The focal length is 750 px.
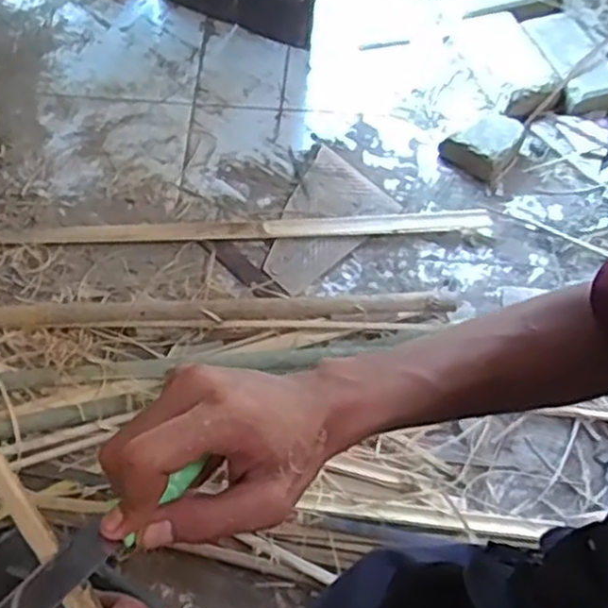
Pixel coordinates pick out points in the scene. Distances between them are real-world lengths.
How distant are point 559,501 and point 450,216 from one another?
0.471m

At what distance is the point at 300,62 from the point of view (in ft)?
4.747

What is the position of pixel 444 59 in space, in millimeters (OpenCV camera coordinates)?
(278, -488, 1494)

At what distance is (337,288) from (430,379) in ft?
2.403

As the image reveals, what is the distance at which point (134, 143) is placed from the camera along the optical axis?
1.301 metres

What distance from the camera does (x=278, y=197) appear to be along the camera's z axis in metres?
1.260

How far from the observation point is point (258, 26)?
4.819ft

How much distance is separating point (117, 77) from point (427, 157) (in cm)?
59.7

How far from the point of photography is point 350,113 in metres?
1.373

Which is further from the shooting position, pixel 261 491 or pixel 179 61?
pixel 179 61

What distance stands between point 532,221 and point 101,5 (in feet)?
3.121

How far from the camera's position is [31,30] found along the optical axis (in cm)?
143.6

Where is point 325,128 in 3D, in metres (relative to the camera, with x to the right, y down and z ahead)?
(0.038, -0.319, 1.357)

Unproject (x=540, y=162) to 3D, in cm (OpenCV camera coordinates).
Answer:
(41.5, -24.9, 134.2)

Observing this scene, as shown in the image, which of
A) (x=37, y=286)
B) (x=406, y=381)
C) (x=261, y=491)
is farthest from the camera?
(x=37, y=286)

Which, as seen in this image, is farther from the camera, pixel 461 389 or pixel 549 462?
pixel 549 462

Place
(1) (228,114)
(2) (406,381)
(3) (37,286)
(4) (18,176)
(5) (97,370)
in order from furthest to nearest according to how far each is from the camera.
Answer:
(1) (228,114) → (4) (18,176) → (3) (37,286) → (5) (97,370) → (2) (406,381)

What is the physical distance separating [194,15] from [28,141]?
0.456 m

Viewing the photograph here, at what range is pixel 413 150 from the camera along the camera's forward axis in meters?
1.349

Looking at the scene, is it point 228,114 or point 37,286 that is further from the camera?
point 228,114

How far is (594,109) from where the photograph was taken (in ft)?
4.613

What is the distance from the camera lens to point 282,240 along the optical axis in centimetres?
120.9

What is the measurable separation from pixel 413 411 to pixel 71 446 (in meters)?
0.666
